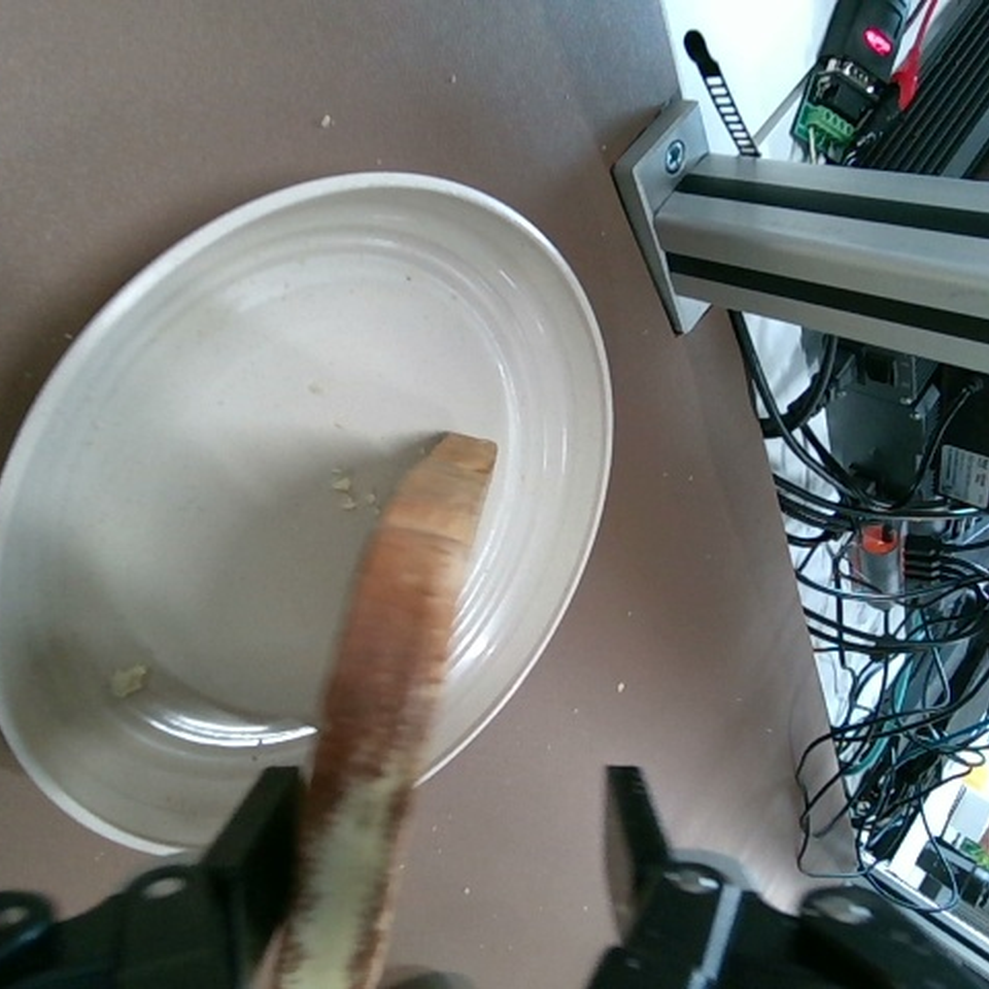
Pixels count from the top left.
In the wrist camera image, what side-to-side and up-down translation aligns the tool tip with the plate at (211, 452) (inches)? left: 2.6 inches; up: 2.8 inches
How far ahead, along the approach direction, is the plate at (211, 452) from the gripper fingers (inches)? 1.9 inches
